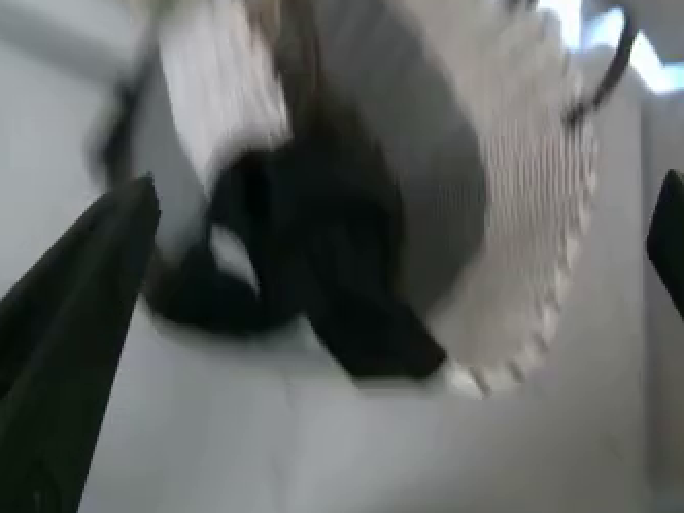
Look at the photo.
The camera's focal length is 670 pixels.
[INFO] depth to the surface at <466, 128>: 72 centimetres
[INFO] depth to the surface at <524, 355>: 50 centimetres
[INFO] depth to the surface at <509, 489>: 97 centimetres
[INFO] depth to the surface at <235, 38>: 44 centimetres
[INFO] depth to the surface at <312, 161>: 38 centimetres
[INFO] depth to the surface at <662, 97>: 143 centimetres
